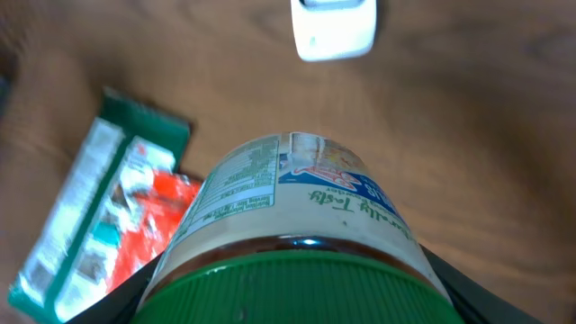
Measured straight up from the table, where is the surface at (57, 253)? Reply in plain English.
Its height is 18 mm.
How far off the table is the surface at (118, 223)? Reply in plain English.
It's 22 mm up.
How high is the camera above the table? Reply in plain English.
The camera is at 346 mm.
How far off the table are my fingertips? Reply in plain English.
The tips are 249 mm up.
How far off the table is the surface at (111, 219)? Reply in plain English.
It's 22 mm up.
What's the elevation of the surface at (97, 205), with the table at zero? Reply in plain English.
Its height is 20 mm.
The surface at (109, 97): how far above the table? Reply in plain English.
It's 0 mm up.
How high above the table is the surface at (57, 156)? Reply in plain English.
It's 0 mm up.
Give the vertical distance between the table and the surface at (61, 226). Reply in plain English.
It's 17 mm up.
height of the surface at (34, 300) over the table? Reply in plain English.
Its height is 16 mm.
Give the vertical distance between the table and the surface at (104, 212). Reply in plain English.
It's 21 mm up.
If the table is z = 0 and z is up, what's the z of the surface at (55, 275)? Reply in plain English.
It's 18 mm up.
